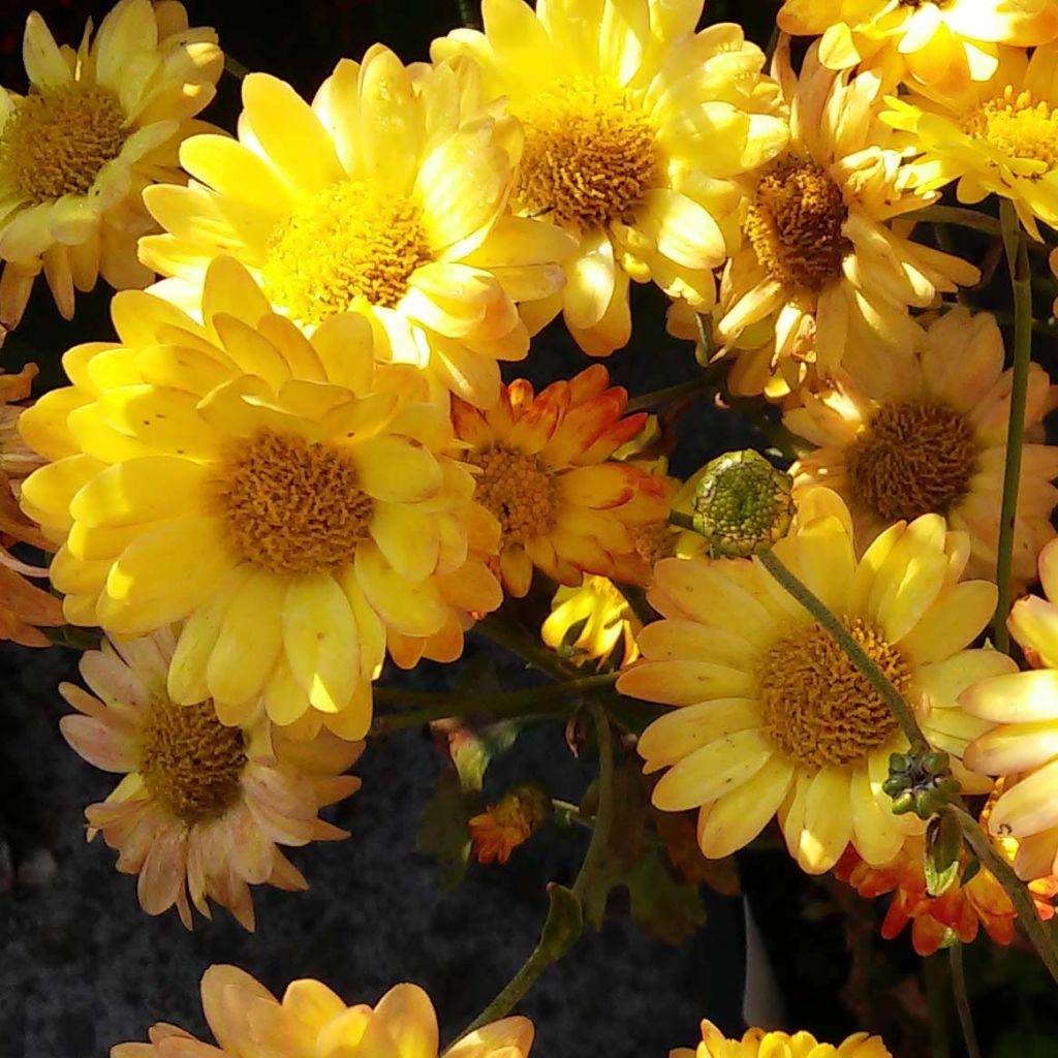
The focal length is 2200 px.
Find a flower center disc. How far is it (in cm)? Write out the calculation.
Pixel: (344, 252)
Opposite edges: (266, 288), (421, 216)
Apparent size = √((421 - 266)² + (288 - 216)²) = 171 px
Physical size ≈ 1.9 cm
Distance = focal length × physical size / apparent size = 2200 × 1.9 / 171 = 24.4 cm
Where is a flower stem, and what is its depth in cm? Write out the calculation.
Pixel: (1018, 411)
Opposite edges: (1002, 650), (1012, 206)
Apparent size = √((1012 - 1002)² + (650 - 206)²) = 444 px
Physical size ≈ 5.0 cm
Distance = focal length × physical size / apparent size = 2200 × 5.0 / 444 = 24.8 cm
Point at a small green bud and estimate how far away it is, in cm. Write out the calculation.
Pixel: (742, 504)
Opposite edges: (723, 557), (758, 453)
Apparent size = √((758 - 723)² + (557 - 453)²) = 110 px
Physical size ≈ 1.1 cm
Distance = focal length × physical size / apparent size = 2200 × 1.1 / 110 = 22.0 cm
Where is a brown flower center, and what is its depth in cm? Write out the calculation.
Pixel: (293, 503)
Opposite edges: (228, 463), (356, 543)
Apparent size = √((356 - 228)² + (543 - 463)²) = 151 px
Physical size ≈ 1.7 cm
Distance = focal length × physical size / apparent size = 2200 × 1.7 / 151 = 24.8 cm
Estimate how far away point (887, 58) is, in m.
0.25
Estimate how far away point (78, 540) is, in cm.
22.9
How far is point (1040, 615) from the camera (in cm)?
23.0
